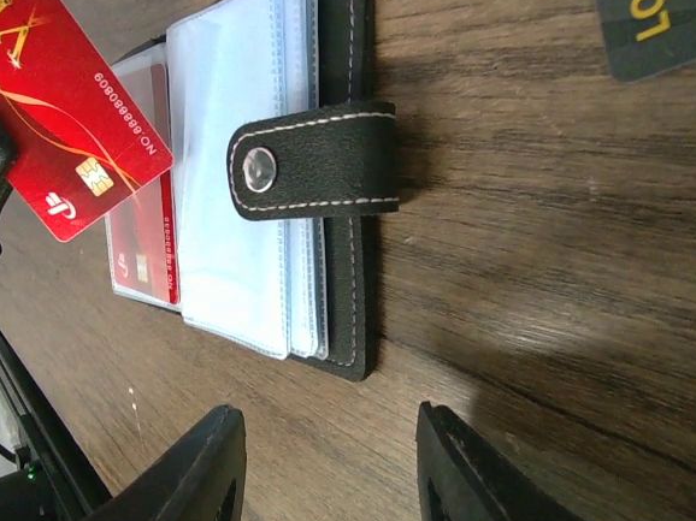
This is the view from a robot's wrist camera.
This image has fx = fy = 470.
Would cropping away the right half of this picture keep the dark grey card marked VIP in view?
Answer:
no
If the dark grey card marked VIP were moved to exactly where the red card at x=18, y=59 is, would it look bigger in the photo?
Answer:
no
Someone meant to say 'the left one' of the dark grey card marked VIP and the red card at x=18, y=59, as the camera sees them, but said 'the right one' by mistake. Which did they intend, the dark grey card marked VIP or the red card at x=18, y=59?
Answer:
the red card
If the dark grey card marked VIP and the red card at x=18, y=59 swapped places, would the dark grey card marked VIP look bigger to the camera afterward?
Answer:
no
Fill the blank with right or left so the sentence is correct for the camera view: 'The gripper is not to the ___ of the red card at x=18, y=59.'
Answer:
left
